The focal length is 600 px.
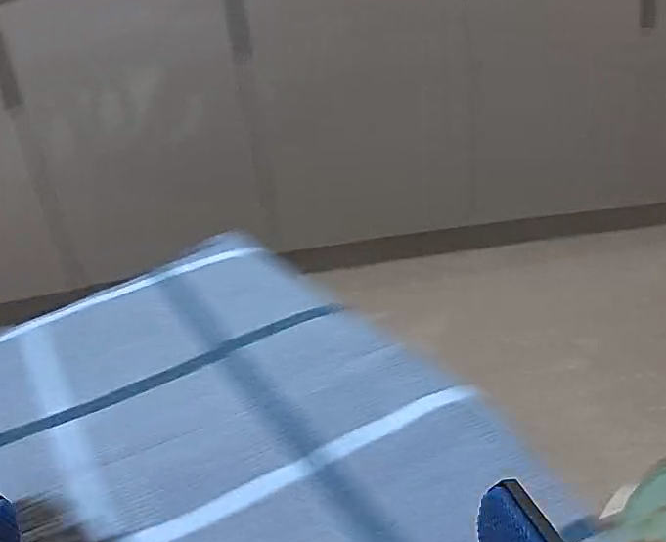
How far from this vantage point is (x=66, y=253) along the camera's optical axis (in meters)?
1.171

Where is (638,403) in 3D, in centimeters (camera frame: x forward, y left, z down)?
(93.1, -53.3, 21.2)

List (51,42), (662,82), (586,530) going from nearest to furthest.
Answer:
(586,530) → (51,42) → (662,82)

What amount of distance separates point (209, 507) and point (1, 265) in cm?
110.9

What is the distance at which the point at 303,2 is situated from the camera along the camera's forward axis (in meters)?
0.983

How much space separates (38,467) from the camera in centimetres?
28.6

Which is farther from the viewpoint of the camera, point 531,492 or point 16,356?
point 16,356

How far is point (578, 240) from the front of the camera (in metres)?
1.339

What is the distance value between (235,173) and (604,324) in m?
0.773

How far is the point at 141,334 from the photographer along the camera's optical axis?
38.0 centimetres

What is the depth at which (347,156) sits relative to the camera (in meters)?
1.156

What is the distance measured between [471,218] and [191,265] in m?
0.928

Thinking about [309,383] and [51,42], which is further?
[51,42]

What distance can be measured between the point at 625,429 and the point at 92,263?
1.068m

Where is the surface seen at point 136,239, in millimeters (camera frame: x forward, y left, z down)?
(1179, 395, -68)

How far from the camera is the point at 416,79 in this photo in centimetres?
109.1

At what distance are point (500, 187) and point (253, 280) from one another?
36.73 inches

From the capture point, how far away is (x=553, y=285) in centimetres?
121.2

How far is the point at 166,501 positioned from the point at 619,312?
1079 millimetres

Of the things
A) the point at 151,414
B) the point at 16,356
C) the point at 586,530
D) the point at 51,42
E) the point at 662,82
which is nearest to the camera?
the point at 586,530

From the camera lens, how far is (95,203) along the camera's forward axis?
1.121 meters

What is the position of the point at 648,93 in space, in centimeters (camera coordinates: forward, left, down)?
(116.0, -70.1, -39.6)

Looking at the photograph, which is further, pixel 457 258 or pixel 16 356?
pixel 457 258
